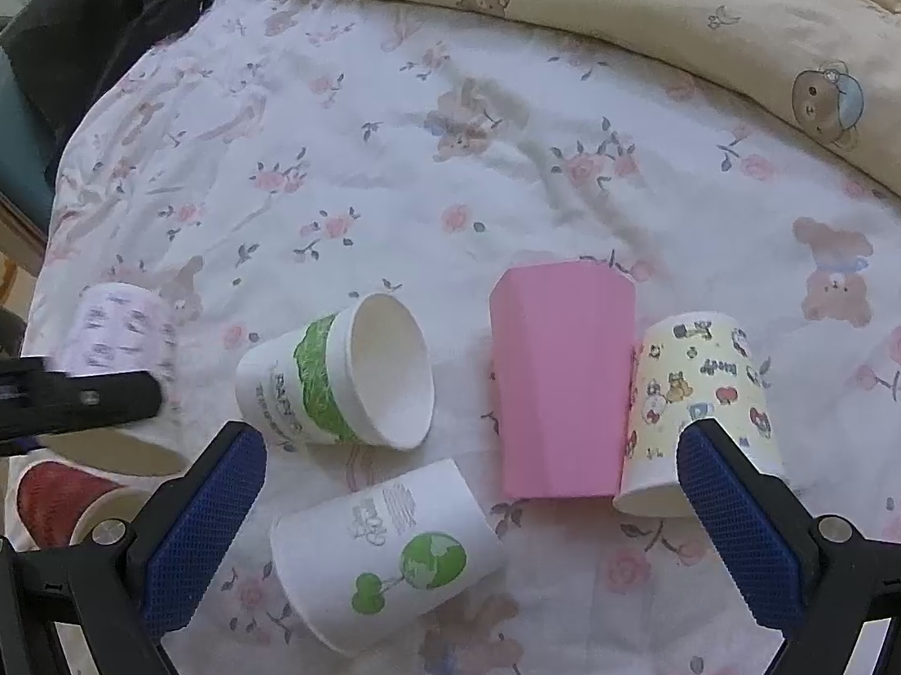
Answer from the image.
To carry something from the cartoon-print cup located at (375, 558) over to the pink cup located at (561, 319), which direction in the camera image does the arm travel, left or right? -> right
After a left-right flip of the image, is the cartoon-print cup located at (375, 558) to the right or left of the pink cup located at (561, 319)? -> right
